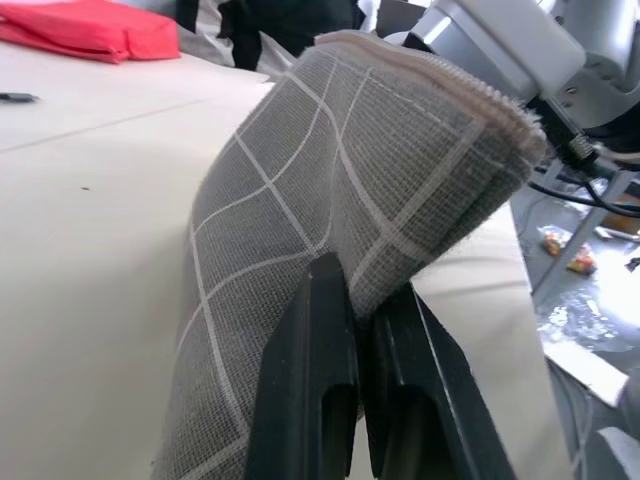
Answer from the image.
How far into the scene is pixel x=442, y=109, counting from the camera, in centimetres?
~6.4 centimetres.
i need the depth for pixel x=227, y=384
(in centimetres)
~8.3 centimetres.
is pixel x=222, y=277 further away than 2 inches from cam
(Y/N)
Y.
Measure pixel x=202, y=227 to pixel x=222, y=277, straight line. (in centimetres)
~3.8 centimetres.
